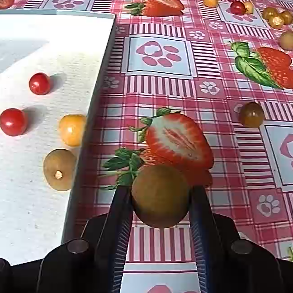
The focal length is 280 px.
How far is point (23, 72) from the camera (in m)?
0.249
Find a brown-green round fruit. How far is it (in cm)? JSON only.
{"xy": [159, 200], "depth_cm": 10.8}
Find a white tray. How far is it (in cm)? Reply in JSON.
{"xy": [86, 19], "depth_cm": 27.7}
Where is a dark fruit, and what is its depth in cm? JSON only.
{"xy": [251, 115], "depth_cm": 22.9}
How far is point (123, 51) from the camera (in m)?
0.291
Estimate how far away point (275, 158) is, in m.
0.222
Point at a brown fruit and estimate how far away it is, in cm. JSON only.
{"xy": [59, 169], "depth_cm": 16.8}
